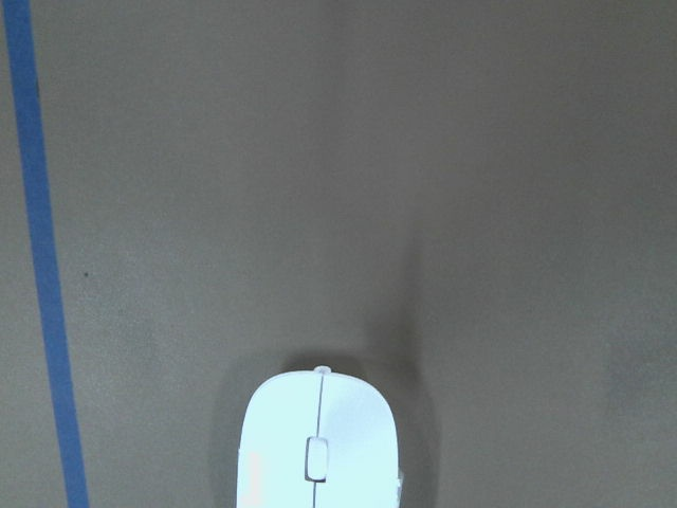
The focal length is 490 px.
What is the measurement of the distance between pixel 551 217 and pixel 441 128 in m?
0.05

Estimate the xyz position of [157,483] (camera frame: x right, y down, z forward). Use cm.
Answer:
(-7.7, 9.7, 20.9)

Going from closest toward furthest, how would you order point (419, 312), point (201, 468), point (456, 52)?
point (456, 52)
point (419, 312)
point (201, 468)

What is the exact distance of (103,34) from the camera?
168mm

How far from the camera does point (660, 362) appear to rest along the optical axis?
0.17 m

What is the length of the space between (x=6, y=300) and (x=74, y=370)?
0.04 m

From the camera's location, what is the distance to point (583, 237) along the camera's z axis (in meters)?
0.17

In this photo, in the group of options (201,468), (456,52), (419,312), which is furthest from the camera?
(201,468)

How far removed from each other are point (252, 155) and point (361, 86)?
0.145 ft

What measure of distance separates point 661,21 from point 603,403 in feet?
0.42

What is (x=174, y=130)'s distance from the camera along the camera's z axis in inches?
6.83

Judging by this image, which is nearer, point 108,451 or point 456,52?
point 456,52

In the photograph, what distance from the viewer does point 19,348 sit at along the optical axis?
7.94 inches

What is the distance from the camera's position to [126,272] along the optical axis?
7.40 inches

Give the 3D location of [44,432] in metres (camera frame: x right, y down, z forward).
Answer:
(-0.126, 0.076, 0.210)

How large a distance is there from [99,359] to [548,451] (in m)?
0.18

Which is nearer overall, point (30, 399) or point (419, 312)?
point (419, 312)

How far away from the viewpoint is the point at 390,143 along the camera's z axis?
6.55 inches

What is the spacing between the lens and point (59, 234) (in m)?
0.19

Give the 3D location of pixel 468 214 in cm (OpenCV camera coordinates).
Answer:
(4.5, -1.4, 16.9)

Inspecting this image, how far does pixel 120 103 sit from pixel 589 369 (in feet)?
0.63

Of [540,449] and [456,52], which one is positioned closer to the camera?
[456,52]

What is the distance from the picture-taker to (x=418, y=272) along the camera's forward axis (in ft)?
0.58
